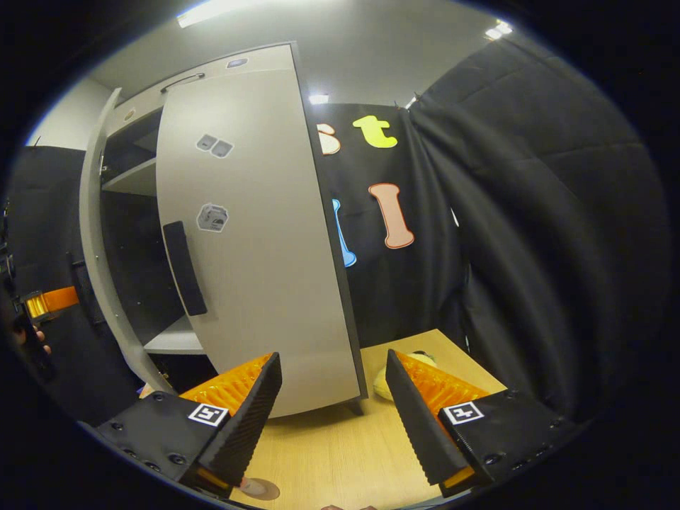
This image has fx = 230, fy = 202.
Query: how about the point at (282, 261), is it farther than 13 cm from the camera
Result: Yes.
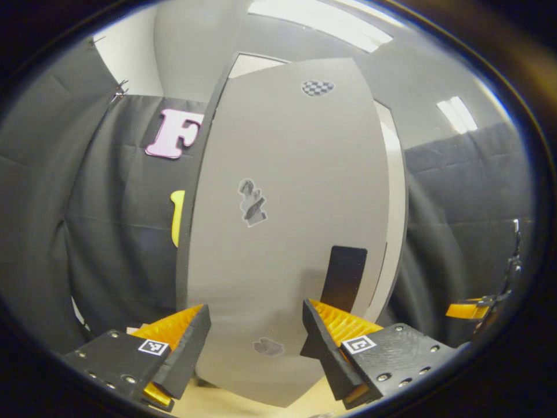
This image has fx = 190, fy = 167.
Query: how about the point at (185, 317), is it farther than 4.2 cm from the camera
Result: Yes.
